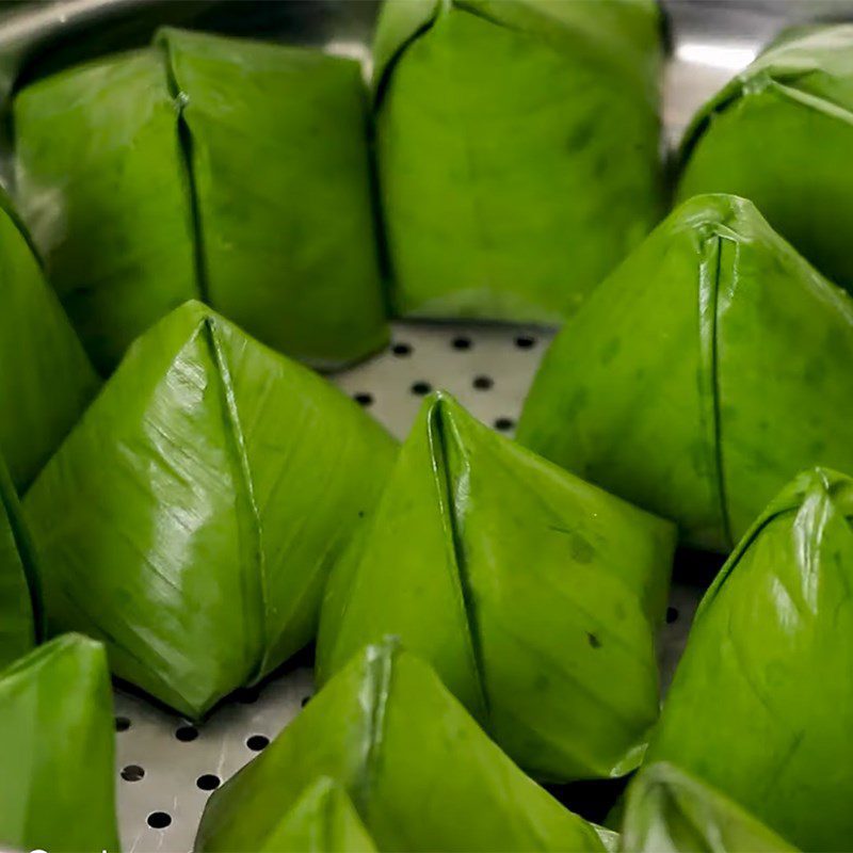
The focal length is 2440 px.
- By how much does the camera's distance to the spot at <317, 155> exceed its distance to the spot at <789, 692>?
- About 10.4cm further away.
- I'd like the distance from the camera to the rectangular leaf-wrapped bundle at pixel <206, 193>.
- Maybe 45.4cm.
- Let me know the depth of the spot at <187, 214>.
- Approximately 45.3cm.
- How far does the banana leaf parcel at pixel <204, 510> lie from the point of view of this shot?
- Somewhere near 41.4cm.
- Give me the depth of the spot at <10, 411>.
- Its depth is about 42.7cm.
